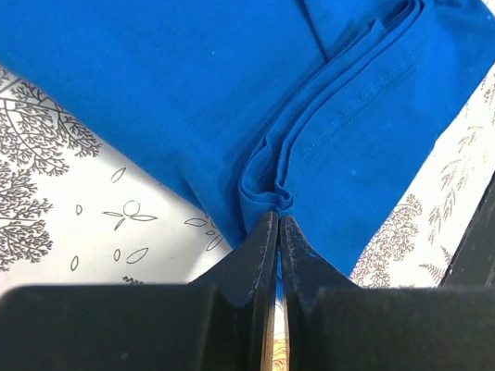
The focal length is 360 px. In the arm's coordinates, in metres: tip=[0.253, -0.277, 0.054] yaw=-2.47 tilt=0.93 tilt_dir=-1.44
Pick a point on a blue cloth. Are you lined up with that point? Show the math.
Blue cloth: pixel (292, 83)
Spot straight below the gripper: (239, 209)
Gap right in the picture ≈ 0.026 m
Gap up in the picture ≈ 0.061 m
Picture right, in the arm's axes = (cos(yaw), sin(yaw)) = (cos(-2.47), sin(-2.47)) = (-0.783, -0.622)
Picture up, in the arm's axes = (-sin(yaw), cos(yaw)) = (0.622, -0.783)
Move = gap right × picture right + gap up × picture up = 0.026 × (-0.783, -0.622) + 0.061 × (0.622, -0.783) = (0.018, -0.064) m
Target = tip + move = (0.253, -0.277) + (0.018, -0.064) = (0.271, -0.341) m
Distance to move = √(0.018² + (-0.064)²) = 0.066 m
Lined up (within 0.02 m)? 0.066 ≥ 0.02, so no
